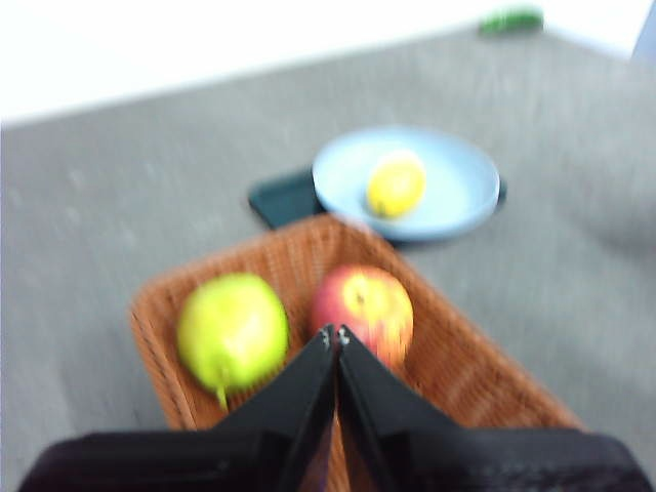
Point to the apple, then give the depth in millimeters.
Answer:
(362, 304), 309 millimeters

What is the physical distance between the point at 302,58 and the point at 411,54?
20.5 centimetres

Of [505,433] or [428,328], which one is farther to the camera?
[428,328]

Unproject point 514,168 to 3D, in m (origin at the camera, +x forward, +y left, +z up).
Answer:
(0.588, -0.225, 0.098)

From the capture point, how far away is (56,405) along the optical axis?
337 mm

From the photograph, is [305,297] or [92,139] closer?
[305,297]

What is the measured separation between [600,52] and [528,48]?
13.8 centimetres

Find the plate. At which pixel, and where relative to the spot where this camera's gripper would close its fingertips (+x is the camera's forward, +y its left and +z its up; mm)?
[450, 186], offset (411, -134, 98)

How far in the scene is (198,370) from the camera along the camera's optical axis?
29.3 centimetres

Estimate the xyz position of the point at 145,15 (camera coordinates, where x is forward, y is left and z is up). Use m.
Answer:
(0.654, 0.267, 0.323)

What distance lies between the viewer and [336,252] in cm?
40.7

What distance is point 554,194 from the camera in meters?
0.545

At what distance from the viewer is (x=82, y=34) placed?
0.625 meters

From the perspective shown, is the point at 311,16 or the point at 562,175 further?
the point at 311,16

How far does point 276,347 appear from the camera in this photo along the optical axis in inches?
12.22

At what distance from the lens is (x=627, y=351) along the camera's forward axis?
380 millimetres

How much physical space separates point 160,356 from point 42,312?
0.590ft

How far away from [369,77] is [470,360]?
0.601m

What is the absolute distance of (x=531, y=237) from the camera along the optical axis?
485 mm
